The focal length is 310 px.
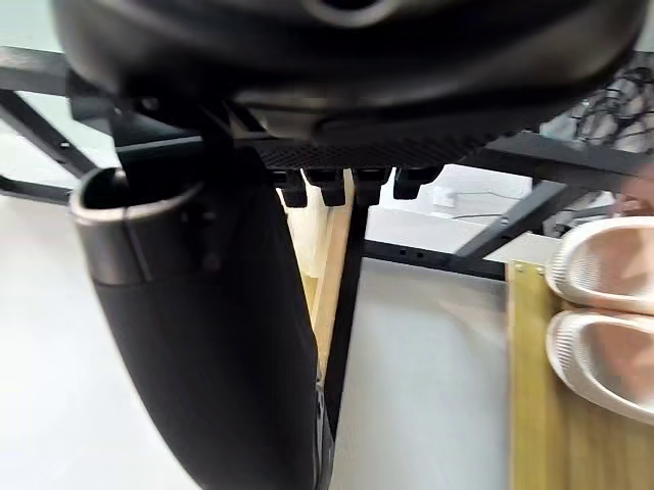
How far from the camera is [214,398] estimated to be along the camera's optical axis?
60 millimetres

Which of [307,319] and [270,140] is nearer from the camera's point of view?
[270,140]

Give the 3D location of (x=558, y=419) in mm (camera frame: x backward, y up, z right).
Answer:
(-381, -213, 282)

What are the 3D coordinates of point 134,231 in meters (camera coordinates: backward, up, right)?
(-0.047, 0.003, -0.031)

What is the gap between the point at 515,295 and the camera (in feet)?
1.476

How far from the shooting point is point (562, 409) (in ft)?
1.258

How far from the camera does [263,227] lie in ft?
0.202

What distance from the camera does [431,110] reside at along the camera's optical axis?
5.3cm

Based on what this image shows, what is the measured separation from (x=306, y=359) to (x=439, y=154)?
5.9 cm

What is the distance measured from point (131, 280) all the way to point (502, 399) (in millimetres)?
488

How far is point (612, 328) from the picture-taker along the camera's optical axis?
1.047 ft

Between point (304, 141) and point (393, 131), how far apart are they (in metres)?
0.018

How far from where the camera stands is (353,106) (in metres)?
0.052

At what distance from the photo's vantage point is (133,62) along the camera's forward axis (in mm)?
46

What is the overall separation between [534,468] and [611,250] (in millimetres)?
271

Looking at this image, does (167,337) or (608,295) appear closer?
(167,337)

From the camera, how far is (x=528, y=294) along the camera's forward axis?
0.443 m

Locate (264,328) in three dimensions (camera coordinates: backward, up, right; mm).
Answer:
(-62, -16, -14)

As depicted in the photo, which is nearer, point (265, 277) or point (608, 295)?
point (265, 277)

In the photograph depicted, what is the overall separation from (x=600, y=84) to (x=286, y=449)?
0.095 meters

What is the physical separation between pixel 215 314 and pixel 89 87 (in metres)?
0.043

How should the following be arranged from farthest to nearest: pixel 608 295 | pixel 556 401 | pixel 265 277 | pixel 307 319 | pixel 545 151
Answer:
pixel 556 401 > pixel 608 295 > pixel 545 151 > pixel 307 319 > pixel 265 277

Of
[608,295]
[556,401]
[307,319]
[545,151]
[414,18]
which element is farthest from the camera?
[556,401]
